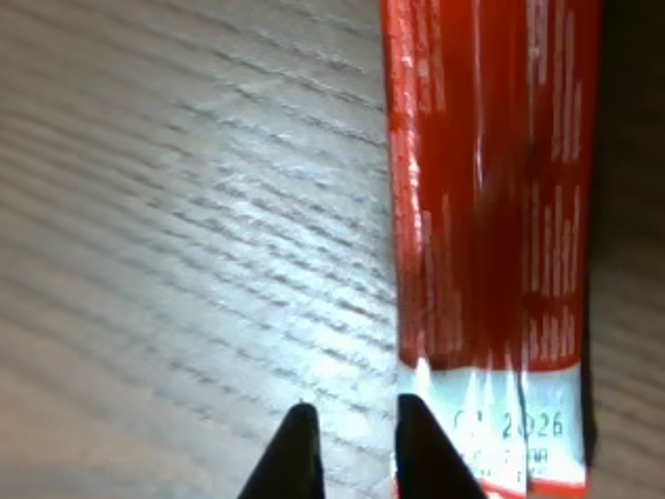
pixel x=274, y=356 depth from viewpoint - 129 mm
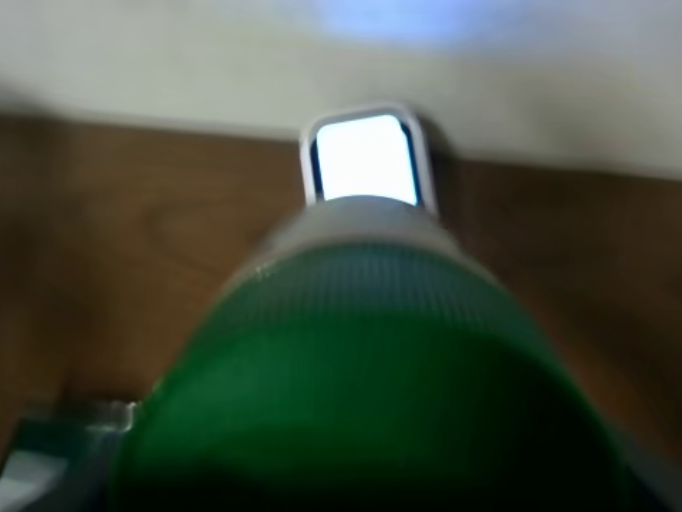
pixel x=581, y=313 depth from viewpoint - 336 mm
